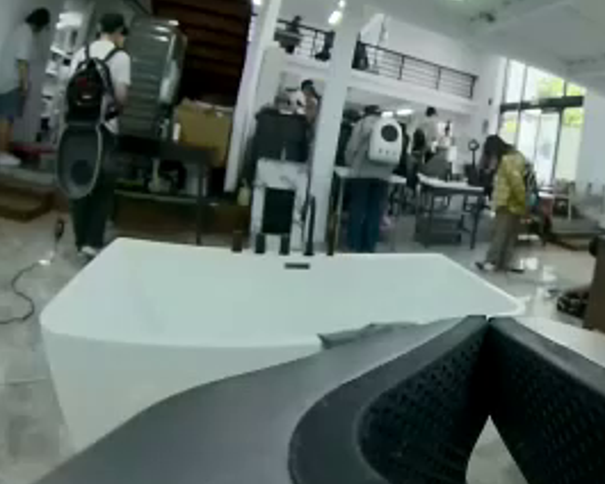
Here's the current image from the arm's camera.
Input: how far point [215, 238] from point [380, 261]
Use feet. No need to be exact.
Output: Around 8 ft.
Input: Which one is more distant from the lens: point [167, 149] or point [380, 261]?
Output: Point [167, 149].
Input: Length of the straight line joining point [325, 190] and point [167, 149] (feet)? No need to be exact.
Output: Around 5 ft.
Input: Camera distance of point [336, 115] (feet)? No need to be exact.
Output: Around 12 ft.
